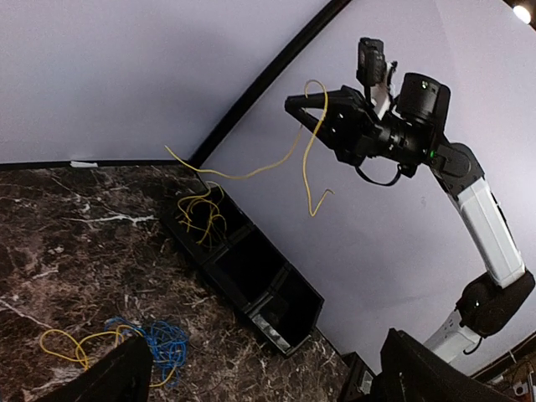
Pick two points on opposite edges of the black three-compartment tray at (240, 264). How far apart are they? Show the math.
Real size: about 36.4 cm
Edges: (191, 210), (308, 337)
Size in the image = sqrt((308 - 191)^2 + (337 - 210)^2) = 173 px
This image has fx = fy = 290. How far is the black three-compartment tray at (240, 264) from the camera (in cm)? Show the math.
Depth = focal length * real size / size in the image = 290 * 36.4 / 173 = 61.0 cm
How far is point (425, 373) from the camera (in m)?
0.07
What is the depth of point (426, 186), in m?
0.59
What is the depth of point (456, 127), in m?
0.54
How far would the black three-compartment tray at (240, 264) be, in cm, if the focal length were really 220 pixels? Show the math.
Depth = focal length * real size / size in the image = 220 * 36.4 / 173 = 46.3 cm
